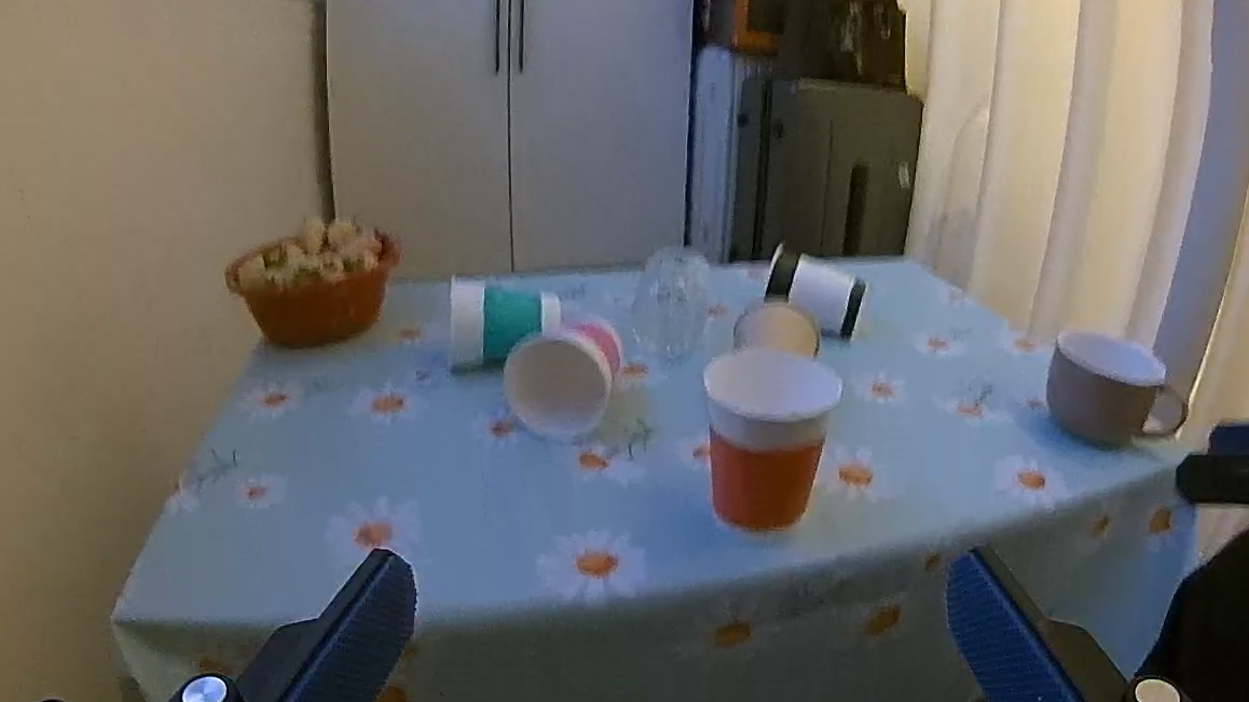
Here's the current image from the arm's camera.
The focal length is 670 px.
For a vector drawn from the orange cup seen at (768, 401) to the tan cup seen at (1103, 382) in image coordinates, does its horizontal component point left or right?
right
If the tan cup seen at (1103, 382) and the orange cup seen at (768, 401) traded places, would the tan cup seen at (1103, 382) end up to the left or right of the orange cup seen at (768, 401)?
left
